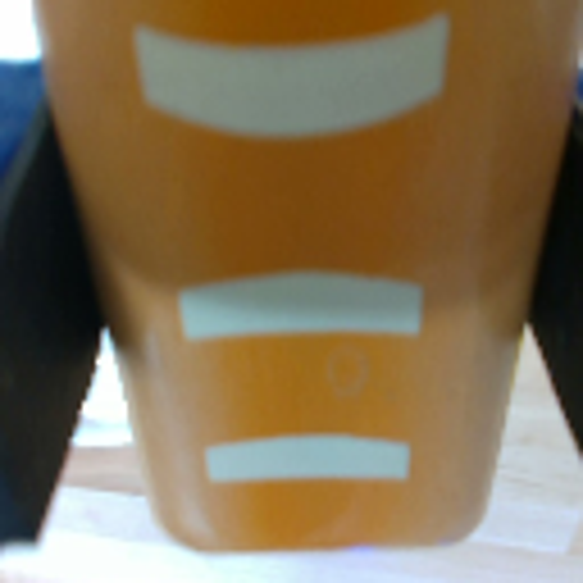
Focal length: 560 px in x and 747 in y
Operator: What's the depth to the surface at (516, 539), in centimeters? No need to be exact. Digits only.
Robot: 37
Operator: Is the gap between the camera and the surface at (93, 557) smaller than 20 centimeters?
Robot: No.
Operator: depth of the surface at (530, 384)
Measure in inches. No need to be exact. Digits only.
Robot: 12
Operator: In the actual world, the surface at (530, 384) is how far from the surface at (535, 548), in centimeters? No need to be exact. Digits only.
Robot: 11
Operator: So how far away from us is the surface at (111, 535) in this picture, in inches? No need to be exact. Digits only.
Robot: 15
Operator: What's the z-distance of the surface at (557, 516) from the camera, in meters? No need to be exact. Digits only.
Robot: 0.36
